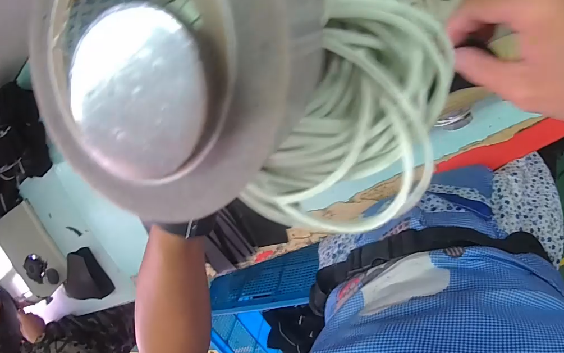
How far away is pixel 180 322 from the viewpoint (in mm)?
261

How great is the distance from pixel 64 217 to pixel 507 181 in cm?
83.9

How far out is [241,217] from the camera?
0.50 meters

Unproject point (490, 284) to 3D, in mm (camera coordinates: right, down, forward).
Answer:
(164, 91, 232)

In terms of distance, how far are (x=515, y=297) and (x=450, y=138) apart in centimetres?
23.1

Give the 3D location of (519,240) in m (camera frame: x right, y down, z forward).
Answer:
(0.240, 0.071, 0.288)

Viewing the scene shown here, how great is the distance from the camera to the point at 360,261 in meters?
0.34

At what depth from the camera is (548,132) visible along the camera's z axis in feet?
1.19

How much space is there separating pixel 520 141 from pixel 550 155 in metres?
1.00

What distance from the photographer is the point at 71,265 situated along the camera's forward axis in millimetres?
677

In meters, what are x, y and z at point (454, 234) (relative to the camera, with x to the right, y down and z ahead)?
(0.159, 0.057, 0.291)

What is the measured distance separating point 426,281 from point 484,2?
0.741 feet

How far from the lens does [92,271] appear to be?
2.243 ft

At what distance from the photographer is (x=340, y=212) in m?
0.47

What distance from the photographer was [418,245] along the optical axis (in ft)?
0.99

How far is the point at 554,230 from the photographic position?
297 millimetres
